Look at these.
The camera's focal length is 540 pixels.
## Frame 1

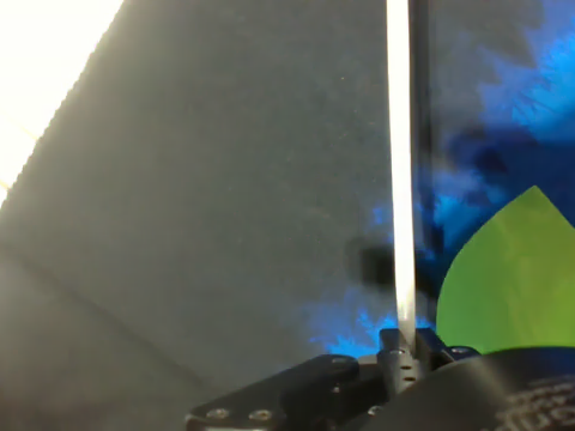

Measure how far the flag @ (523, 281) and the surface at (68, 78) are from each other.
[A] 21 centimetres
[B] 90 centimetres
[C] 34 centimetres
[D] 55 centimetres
[C] 34 centimetres
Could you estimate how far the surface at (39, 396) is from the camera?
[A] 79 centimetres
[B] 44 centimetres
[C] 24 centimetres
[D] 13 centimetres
[B] 44 centimetres
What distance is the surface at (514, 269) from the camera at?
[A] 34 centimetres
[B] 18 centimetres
[A] 34 centimetres
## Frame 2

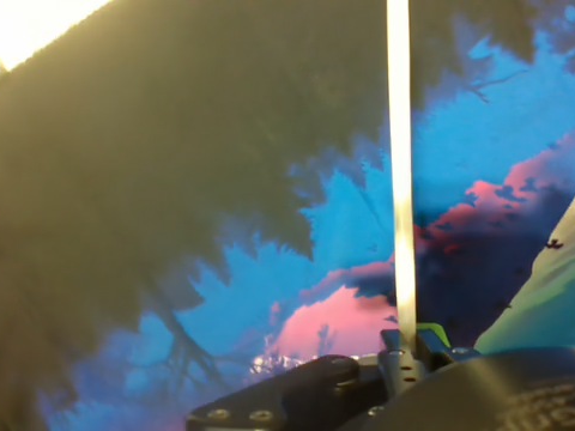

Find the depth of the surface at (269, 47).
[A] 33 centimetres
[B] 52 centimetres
[B] 52 centimetres
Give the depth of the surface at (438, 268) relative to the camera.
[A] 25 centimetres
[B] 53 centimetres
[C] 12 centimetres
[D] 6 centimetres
[B] 53 centimetres
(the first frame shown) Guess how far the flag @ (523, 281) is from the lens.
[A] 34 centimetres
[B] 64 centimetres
[A] 34 centimetres
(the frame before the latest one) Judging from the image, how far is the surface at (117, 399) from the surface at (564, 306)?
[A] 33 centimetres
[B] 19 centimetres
[A] 33 centimetres
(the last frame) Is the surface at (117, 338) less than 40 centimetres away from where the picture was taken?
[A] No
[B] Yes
[A] No
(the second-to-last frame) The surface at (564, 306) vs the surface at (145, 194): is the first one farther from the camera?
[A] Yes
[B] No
[B] No
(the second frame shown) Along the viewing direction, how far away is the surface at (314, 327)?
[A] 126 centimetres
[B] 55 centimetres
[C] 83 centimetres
[B] 55 centimetres
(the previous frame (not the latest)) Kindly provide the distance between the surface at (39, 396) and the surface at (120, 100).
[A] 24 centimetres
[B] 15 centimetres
[A] 24 centimetres
